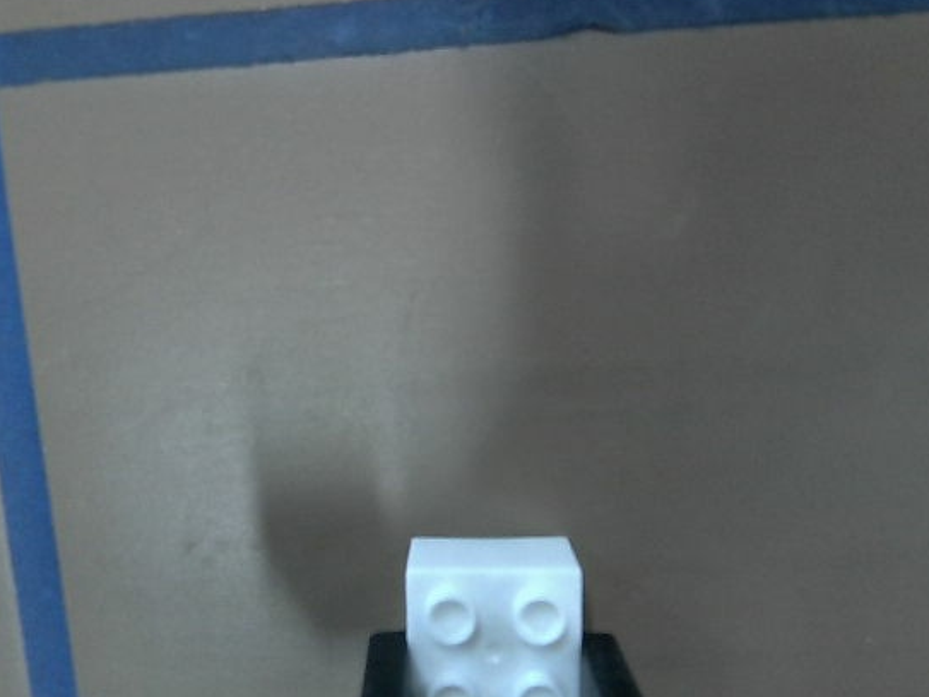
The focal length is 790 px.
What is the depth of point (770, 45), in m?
0.152
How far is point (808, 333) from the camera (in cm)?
15.8
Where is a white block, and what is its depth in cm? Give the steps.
Position in the image: (493, 603)
Endpoints: (408, 635), (580, 635)
Apparent size = 580 - 408 = 172 px
Real size ≈ 3.1 cm
Distance = focal length * real size / apparent size = 790 * 3.1 / 172 = 14.2 cm
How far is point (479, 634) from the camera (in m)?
0.145
